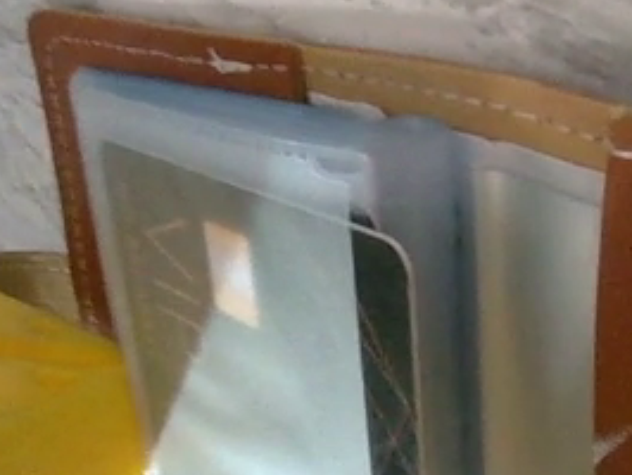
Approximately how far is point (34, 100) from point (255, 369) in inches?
2.82

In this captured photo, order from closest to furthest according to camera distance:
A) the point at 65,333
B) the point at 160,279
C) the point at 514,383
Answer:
the point at 514,383 → the point at 160,279 → the point at 65,333

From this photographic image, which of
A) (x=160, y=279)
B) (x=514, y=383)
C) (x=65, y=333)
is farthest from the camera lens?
(x=65, y=333)

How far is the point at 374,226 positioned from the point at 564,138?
0.020 m

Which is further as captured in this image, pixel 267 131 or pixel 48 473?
pixel 48 473

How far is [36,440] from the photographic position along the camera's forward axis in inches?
4.81

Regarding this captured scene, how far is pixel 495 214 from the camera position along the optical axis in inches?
3.45

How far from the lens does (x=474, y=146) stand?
8.8cm

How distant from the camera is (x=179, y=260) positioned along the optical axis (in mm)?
119

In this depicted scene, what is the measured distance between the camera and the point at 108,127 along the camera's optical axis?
0.123 m

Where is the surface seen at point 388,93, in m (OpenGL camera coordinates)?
(0.008, 0.015, -0.095)

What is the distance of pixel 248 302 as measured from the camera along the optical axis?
4.34 inches

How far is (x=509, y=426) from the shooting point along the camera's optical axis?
94 mm

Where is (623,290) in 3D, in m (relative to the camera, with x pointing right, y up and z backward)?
(0.025, -0.004, -0.074)

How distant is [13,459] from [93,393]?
1.5 cm

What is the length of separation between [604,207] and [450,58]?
26mm

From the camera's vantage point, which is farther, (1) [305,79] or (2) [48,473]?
(2) [48,473]

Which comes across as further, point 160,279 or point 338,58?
point 160,279

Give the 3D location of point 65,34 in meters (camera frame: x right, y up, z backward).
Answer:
(-0.034, 0.028, -0.136)

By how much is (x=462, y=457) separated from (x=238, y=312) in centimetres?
3.2

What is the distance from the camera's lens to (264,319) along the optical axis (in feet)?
0.357

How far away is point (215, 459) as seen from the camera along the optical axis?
12.7 cm

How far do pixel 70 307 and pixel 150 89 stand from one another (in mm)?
59
